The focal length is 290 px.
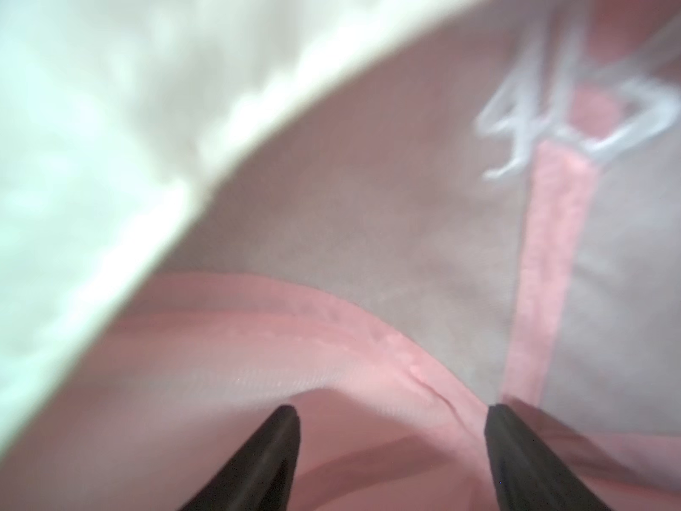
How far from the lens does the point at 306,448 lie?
0.450 ft

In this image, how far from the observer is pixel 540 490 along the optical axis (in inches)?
2.01

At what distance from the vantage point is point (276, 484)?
0.087 meters

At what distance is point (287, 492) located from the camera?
89mm

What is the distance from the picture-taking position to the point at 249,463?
75mm

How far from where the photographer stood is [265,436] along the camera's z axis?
0.276 ft

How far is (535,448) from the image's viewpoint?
6.0 cm

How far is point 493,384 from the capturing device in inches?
4.82
